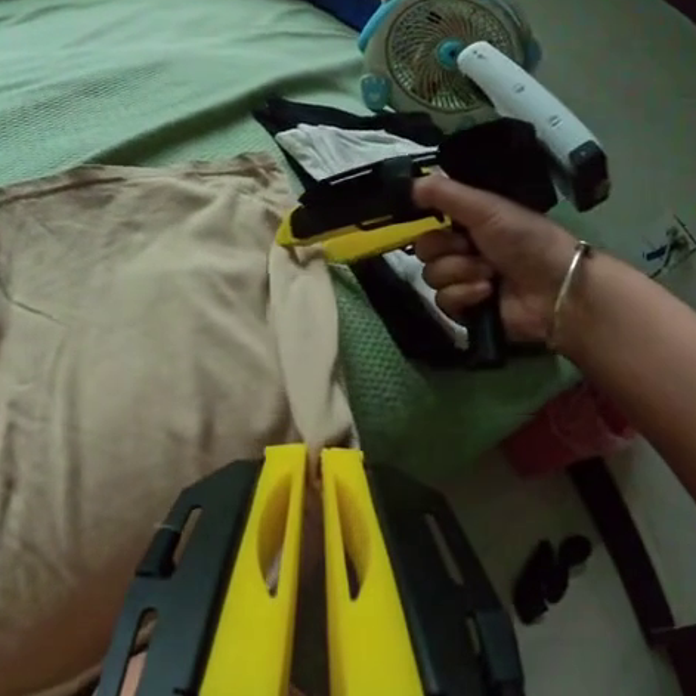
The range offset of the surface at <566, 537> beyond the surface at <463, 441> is 67 cm.
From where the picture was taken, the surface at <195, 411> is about 25 cm away.
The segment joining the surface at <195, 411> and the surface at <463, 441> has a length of 26 cm.
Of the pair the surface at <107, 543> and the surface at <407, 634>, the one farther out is the surface at <107, 543>.
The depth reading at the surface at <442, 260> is 26 cm.
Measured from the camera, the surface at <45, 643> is 15 cm away.
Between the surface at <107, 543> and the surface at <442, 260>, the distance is 26 cm.
